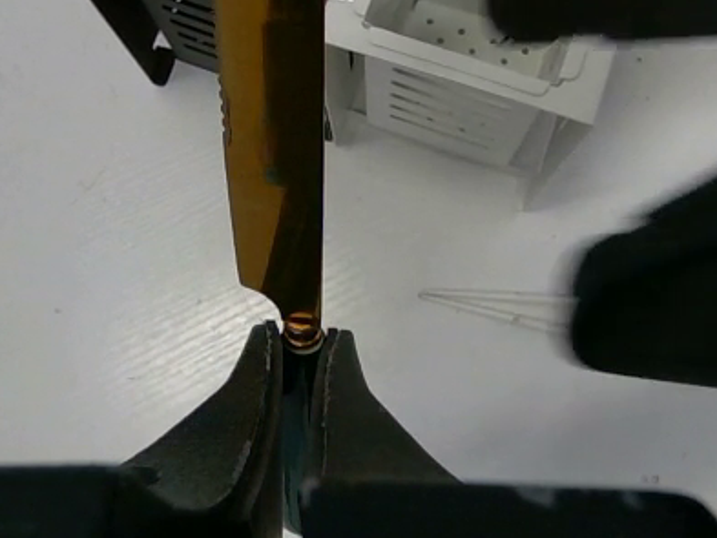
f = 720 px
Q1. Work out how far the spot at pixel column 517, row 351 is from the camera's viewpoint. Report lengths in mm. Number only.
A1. 372

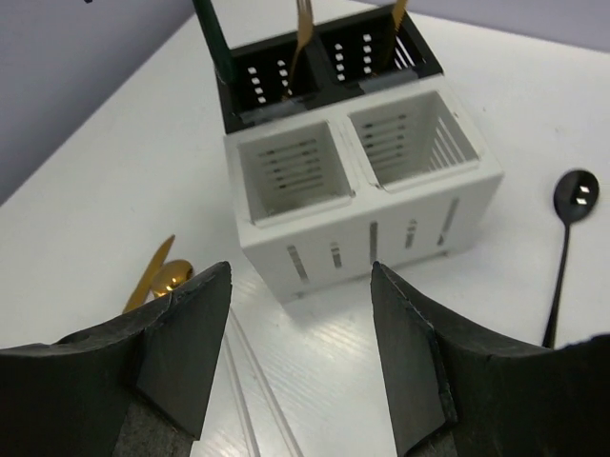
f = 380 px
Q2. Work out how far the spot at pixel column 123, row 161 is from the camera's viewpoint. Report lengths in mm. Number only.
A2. 489

